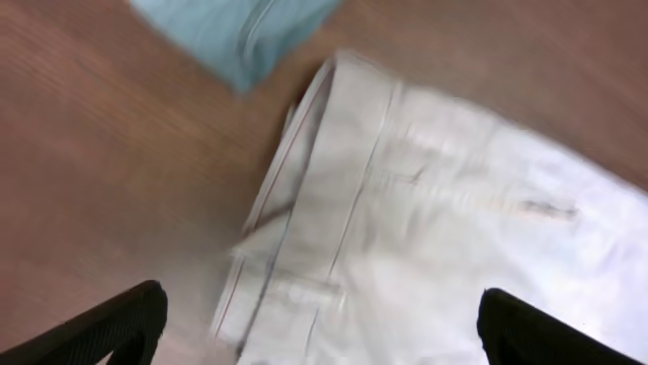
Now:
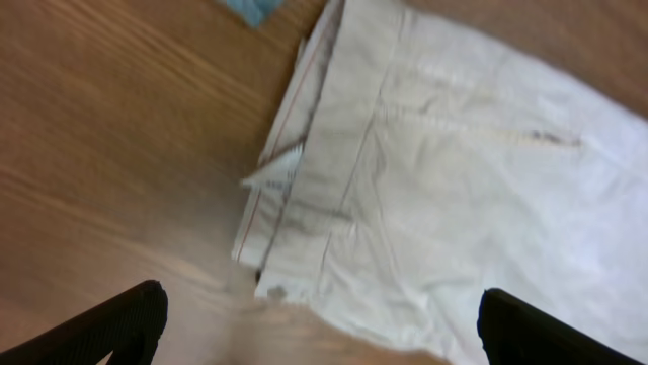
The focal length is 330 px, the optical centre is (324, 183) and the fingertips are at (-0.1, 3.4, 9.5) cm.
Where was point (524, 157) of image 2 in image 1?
[520, 226]
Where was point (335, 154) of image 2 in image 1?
[323, 222]
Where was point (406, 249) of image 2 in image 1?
[398, 323]
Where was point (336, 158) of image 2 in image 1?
[324, 227]
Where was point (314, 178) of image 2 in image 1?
[300, 248]
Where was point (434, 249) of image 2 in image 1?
[427, 323]
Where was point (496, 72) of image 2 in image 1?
[487, 142]
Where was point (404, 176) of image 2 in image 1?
[395, 246]
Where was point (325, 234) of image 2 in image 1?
[312, 308]
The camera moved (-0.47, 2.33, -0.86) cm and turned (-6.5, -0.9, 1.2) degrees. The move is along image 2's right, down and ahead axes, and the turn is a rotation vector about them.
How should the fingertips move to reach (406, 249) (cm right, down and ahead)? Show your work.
Match in image 1: (398, 323)
Lens distortion: small
With the camera's turn undone = (398, 323) rotated by (6.5, 0.9, -1.2) degrees = (403, 280)
Shift in y = 280 - 249 = 31 px
Pixels from centre = 280 - 183 = 97 px
Depth = (focal length * move down - pixels from centre * move ahead) / shift = (330 * 2.33 - 97 * (-0.86)) / 31 = (768.9 - (-83.42)) / 31 = 852.32 / 31 = 27.5 cm
Right of the camera = (x - centre x) * depth / focal length = (406 - 324) * 27.5 / 330 = 6.8 cm
Down from the camera = (y - centre y) * depth / focal length = (249 - 183) * 27.5 / 330 = 5.5 cm
From the fingertips = (right, down, depth) - fingertips = (6.8, 5.5, 27.5) - (-0.1, 3.4, 9.5) = (6.9, 2.1, 18.0) cm
Between the fingers? no
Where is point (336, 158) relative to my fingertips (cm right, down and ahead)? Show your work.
Match in image 1: (324, 227)
Lens distortion: small
With the camera's turn undone = (324, 227) rotated by (6.5, 0.9, -1.2) degrees = (330, 189)
Shift in y = 189 - 158 = 31 px
Pixels from centre = 189 - 183 = 6 px
Depth = (focal length * move down - pixels from centre * move ahead) / shift = (330 * 2.33 - 6 * (-0.86)) / 31 = (768.9 - (-5.16)) / 31 = 774.06 / 31 = 25.0 cm
Right of the camera = (x - centre x) * depth / focal length = (336 - 324) * 25.0 / 330 = 0.9 cm
Down from the camera = (y - centre y) * depth / focal length = (158 - 183) * 25.0 / 330 = -1.9 cm
From the fingertips = (right, down, depth) - fingertips = (0.9, -1.9, 25.0) - (-0.1, 3.4, 9.5) = (1.0, -5.3, 15.5) cm
Between the fingers? no
